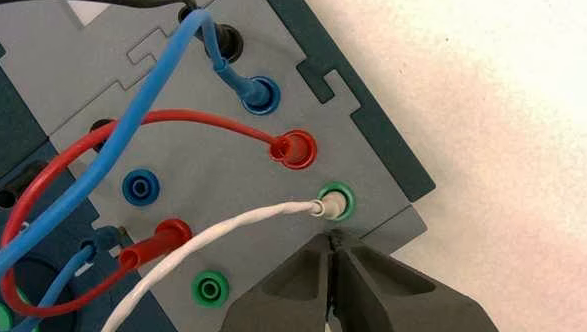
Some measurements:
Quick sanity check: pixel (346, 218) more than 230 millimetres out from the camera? No.
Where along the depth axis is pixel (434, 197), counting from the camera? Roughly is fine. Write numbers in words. Two hundred twenty-three millimetres.
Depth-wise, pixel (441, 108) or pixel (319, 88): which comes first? Pixel (319, 88).
